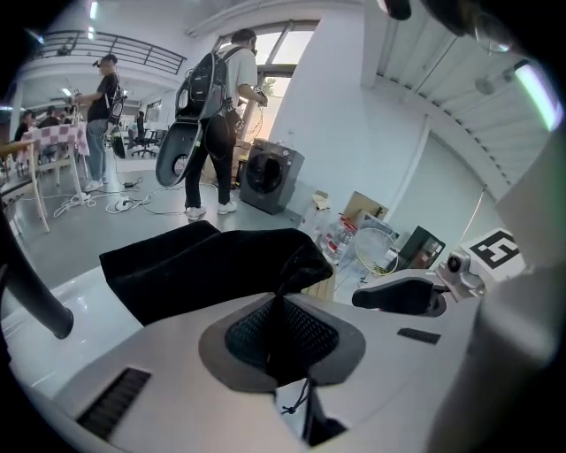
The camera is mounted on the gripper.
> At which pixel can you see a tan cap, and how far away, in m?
There isn't a tan cap in this view.
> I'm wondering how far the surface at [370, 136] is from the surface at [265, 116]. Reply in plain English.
That's roughly 2.05 metres.
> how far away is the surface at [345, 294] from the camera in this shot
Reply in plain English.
The depth is 1.36 metres.
